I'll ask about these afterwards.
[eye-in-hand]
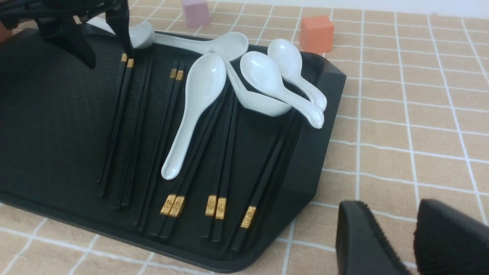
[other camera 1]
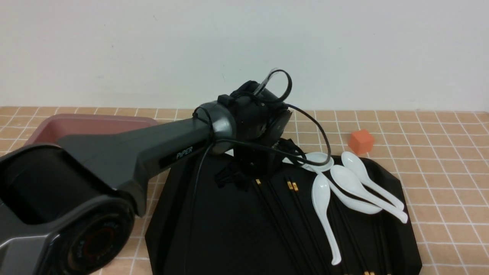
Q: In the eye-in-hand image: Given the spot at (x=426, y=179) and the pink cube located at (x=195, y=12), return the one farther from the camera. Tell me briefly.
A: That would be the pink cube located at (x=195, y=12).
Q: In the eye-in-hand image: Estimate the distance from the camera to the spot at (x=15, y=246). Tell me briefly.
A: Estimated at 313 millimetres.
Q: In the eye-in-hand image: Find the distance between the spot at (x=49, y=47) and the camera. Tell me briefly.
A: It's about 501 millimetres away.
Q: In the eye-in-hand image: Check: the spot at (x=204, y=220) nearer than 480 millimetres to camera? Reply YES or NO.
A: YES
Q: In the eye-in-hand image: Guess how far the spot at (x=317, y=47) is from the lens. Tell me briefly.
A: That's 504 millimetres.
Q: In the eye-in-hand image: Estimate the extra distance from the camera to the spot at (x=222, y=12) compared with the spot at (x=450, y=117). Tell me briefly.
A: 254 millimetres behind.
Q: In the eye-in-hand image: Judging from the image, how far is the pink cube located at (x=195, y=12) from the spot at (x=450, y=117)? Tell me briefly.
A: About 413 millimetres apart.
